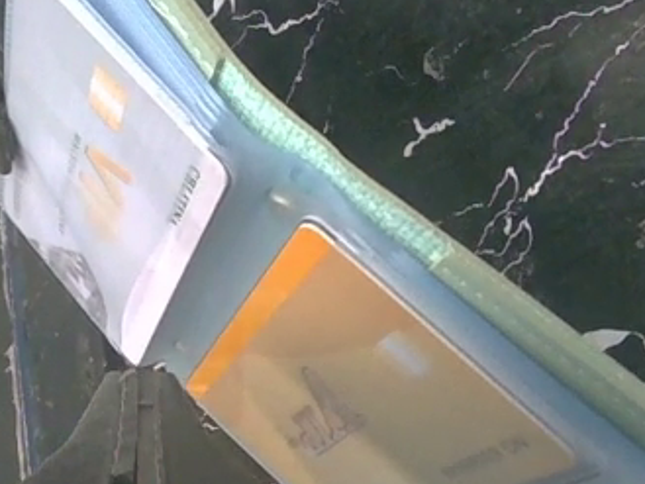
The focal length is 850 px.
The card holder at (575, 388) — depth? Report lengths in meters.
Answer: Roughly 0.133 m.
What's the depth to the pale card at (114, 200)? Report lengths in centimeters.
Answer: Approximately 15.8 cm.
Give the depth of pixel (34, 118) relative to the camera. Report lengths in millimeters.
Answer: That's 166 mm.
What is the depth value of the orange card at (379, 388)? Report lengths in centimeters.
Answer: The orange card at (379, 388) sits about 14.6 cm away.
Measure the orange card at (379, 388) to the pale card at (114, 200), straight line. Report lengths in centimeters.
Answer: About 5.9 cm, straight-line.
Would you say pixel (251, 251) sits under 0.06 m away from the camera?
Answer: nope
